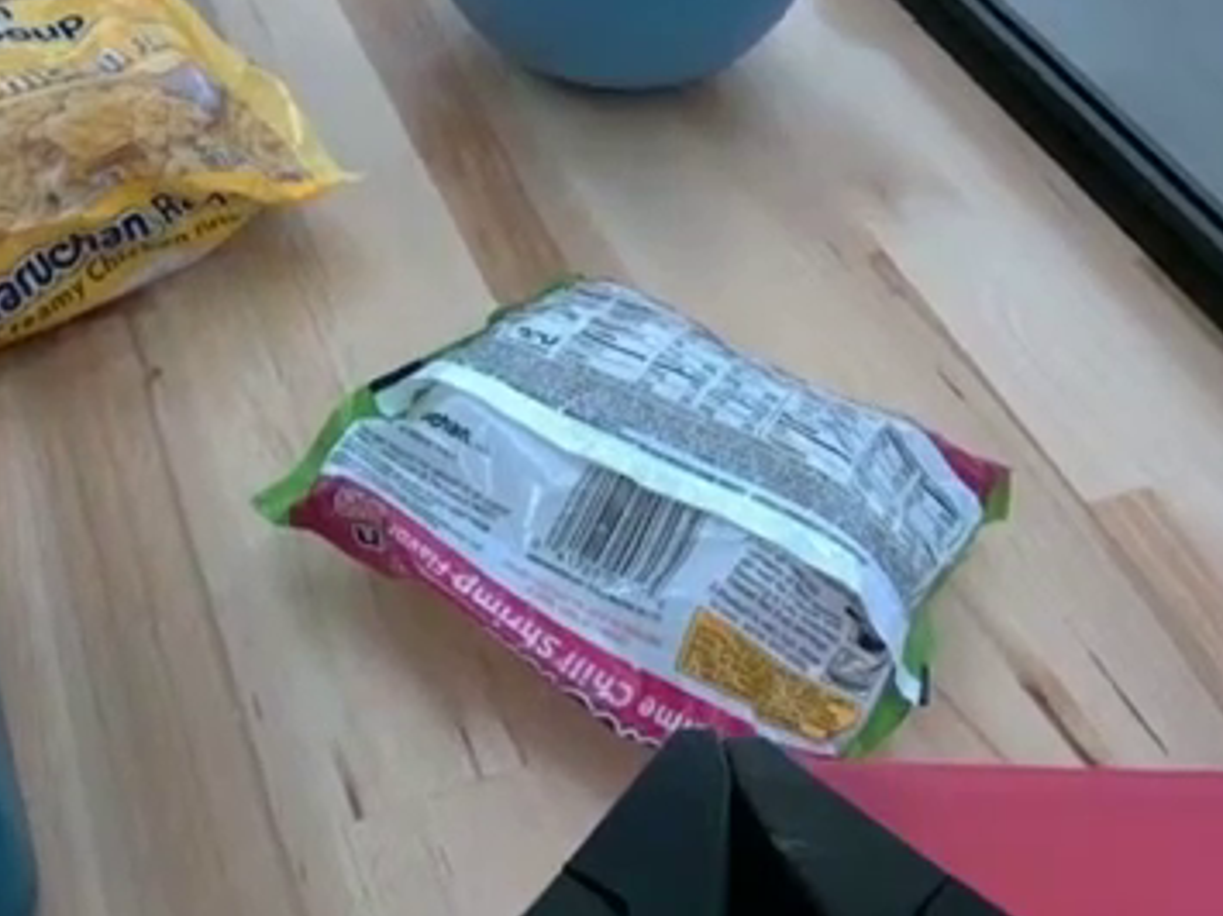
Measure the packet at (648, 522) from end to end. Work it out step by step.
Physical span ≈ 13.8 cm
Edge pixels: (366, 389), (924, 653)
Span in the image = √((924 − 366)² + (653 − 389)²) = 617 px
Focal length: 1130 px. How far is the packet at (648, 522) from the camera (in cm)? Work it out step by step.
Depth = focal length × physical span / span in the image = 1130 × 13.8 / 617 = 25.3 cm
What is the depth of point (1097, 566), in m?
0.302
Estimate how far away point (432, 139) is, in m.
0.368
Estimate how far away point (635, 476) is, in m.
0.241
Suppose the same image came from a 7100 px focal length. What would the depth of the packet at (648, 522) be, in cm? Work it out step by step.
Depth = focal length × physical span / span in the image = 7100 × 13.8 / 617 = 158.8 cm
